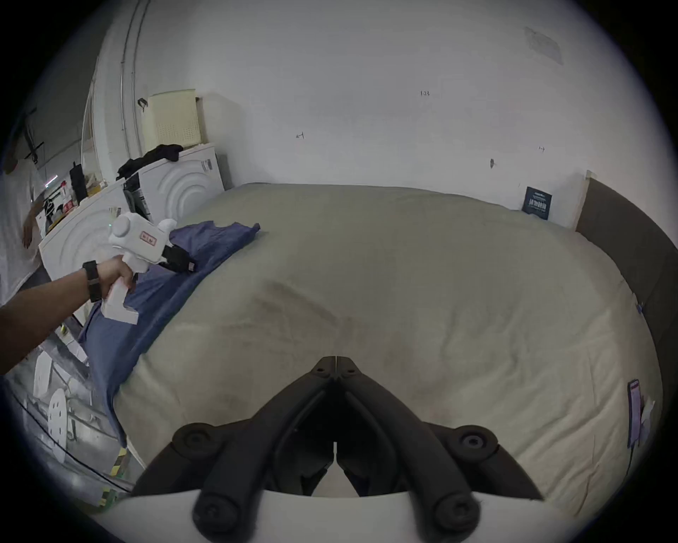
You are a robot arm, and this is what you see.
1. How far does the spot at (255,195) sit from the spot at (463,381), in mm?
About 1003 mm, straight-line.
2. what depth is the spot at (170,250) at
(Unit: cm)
Approximately 34.5 cm.
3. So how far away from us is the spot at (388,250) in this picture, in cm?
Somewhere near 41.8 cm.
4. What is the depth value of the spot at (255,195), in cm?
About 86.5 cm.
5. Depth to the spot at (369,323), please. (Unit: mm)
Looks like 275 mm.
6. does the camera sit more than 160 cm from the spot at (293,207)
No
